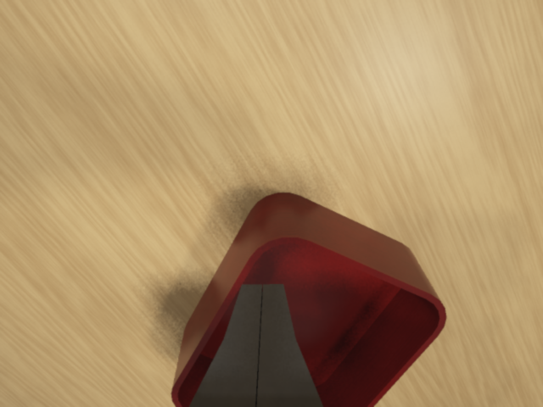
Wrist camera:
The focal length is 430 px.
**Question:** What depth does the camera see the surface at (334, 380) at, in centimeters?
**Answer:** about 27.1 cm

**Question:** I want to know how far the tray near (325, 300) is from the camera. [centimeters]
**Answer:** about 24.9 cm

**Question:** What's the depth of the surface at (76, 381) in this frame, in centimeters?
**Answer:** about 27.7 cm

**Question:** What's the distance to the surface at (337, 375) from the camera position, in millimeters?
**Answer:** about 271 mm

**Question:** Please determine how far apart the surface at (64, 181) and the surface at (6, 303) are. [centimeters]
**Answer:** about 9.0 cm

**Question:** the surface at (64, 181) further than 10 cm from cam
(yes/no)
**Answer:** yes

